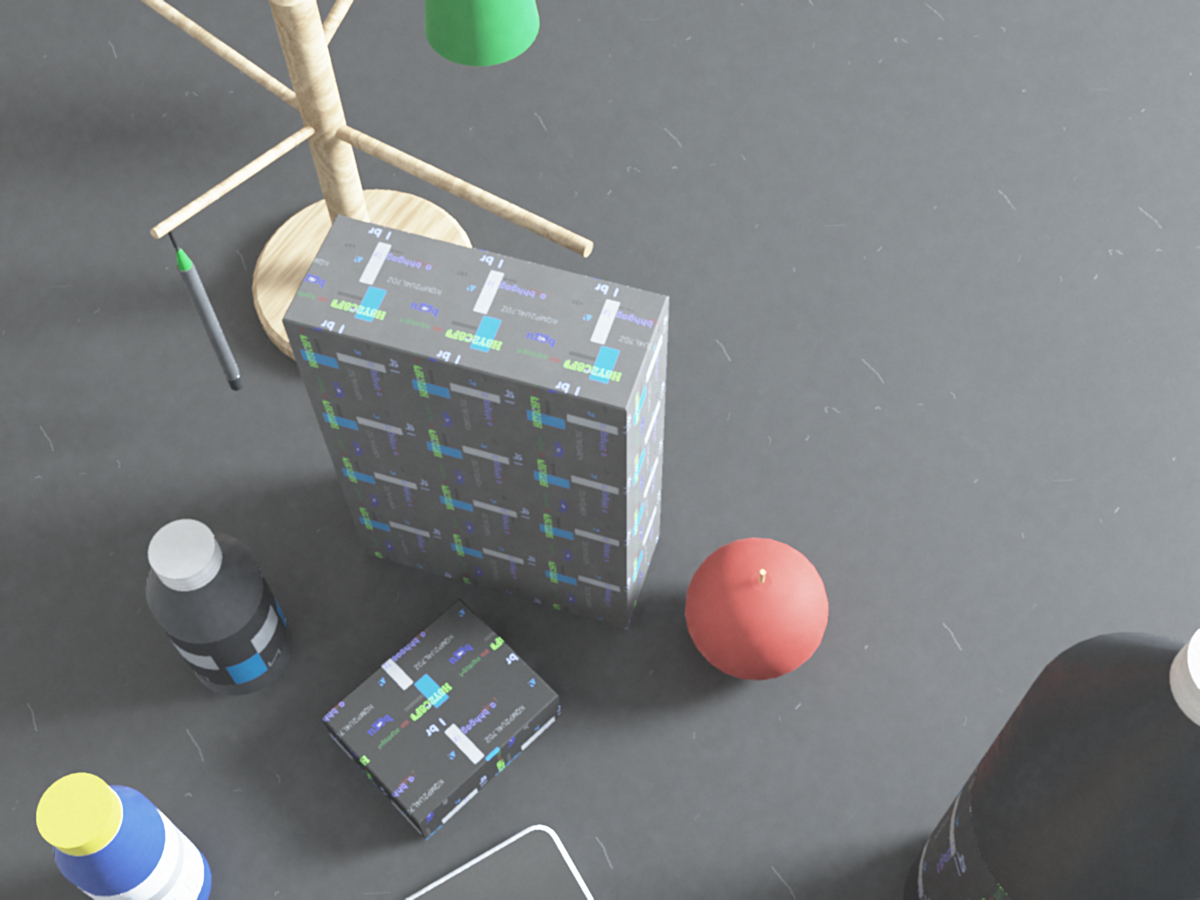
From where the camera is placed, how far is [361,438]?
65.4 centimetres

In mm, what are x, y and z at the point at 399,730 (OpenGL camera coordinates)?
(-97, -136, -691)

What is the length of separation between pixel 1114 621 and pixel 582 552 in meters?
0.287

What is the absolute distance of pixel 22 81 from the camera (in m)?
0.955

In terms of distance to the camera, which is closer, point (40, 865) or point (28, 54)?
point (40, 865)

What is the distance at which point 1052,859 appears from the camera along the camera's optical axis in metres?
0.473

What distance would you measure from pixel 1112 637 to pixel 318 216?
562mm

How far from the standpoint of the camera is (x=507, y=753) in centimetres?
69.9

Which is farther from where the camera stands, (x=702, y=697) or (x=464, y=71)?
(x=464, y=71)

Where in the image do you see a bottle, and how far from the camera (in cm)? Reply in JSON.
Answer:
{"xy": [217, 608], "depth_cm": 65.9}

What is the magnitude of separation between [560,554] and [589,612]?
6.2cm

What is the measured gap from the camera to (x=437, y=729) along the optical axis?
691mm

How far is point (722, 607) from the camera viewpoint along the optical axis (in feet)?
2.256

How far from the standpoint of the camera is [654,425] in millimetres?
645

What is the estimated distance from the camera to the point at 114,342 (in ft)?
2.774

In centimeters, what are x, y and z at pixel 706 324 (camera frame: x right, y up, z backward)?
(6.3, 7.4, -84.5)

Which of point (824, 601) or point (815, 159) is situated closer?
point (824, 601)

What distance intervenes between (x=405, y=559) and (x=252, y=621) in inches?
4.09
